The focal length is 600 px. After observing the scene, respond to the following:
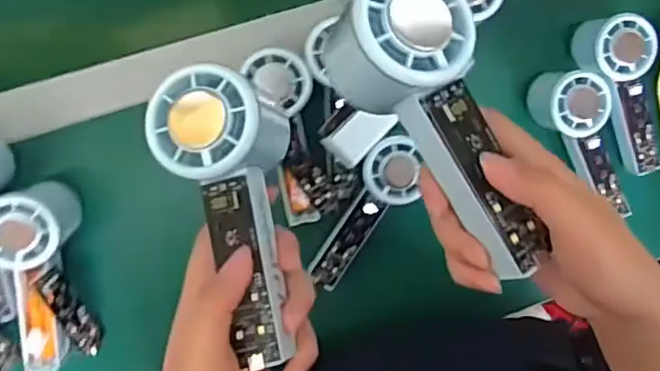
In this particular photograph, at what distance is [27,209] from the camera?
0.494 m

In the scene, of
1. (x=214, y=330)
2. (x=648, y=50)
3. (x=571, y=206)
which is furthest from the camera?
(x=648, y=50)

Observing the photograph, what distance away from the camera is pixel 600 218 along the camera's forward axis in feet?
0.819

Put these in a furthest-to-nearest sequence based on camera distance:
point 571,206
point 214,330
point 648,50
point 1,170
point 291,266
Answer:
point 1,170 > point 648,50 > point 291,266 > point 214,330 > point 571,206

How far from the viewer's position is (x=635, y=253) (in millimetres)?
265

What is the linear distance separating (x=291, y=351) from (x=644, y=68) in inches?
15.35

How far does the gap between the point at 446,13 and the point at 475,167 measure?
7.0 cm

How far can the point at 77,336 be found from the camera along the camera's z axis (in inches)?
21.54

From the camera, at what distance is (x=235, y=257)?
0.304 m

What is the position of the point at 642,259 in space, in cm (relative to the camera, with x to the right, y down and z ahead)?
(14.9, 3.5, 26.8)

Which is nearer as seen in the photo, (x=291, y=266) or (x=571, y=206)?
(x=571, y=206)

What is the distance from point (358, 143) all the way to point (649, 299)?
261 millimetres

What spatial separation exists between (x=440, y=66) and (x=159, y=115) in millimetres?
144

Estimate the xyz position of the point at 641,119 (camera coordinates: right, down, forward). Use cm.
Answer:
(29.0, -6.1, 51.5)

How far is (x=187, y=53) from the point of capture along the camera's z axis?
52.9 cm

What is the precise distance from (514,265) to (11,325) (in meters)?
0.442

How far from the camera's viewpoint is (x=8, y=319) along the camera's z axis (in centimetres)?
53.8

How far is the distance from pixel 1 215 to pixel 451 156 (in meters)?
0.377

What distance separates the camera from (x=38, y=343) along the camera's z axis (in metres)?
0.540

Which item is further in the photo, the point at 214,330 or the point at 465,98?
the point at 214,330

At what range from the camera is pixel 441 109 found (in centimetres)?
26.3

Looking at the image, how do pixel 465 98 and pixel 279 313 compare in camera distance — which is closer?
pixel 465 98

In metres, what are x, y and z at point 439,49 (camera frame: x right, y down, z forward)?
(0.049, -0.061, 0.256)
